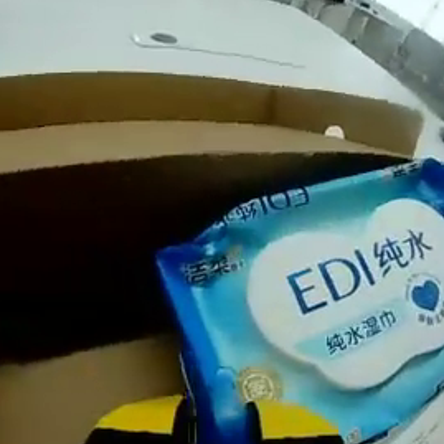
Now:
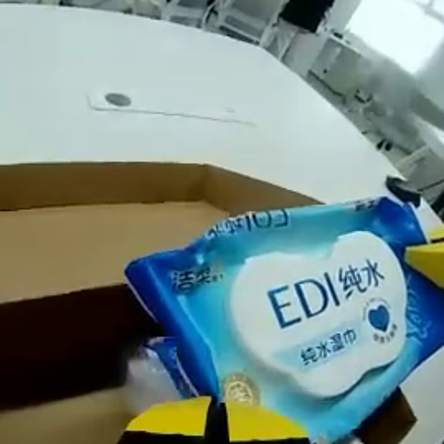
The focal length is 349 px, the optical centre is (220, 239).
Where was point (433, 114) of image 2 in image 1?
out of view
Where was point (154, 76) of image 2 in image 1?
[195, 23]
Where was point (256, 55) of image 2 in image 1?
[291, 11]
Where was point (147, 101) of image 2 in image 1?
[192, 41]
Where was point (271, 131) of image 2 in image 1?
[322, 74]
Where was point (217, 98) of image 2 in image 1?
[262, 43]
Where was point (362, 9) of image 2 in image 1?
out of view
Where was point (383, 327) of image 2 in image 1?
moved
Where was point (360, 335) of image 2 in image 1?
moved
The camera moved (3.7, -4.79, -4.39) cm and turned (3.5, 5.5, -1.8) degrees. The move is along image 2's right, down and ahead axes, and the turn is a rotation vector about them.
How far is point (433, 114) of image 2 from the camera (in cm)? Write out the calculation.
In image 1: out of view, so can't triangulate
Estimated depth ≈ 363.3 cm
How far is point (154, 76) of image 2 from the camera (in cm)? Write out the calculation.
In image 1: (195, 23)
Lens distortion: too large to triangulate
Estimated depth ≈ 58.1 cm
